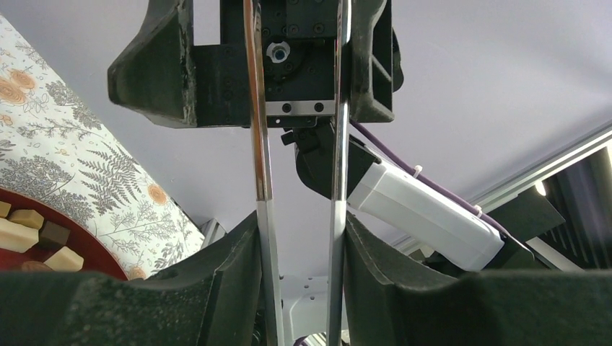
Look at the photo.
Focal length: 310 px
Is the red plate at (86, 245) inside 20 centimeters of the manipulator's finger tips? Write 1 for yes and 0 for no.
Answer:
0
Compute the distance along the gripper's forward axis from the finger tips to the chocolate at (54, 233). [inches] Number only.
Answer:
2.9
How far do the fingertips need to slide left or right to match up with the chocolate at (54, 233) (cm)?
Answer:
left 25.6
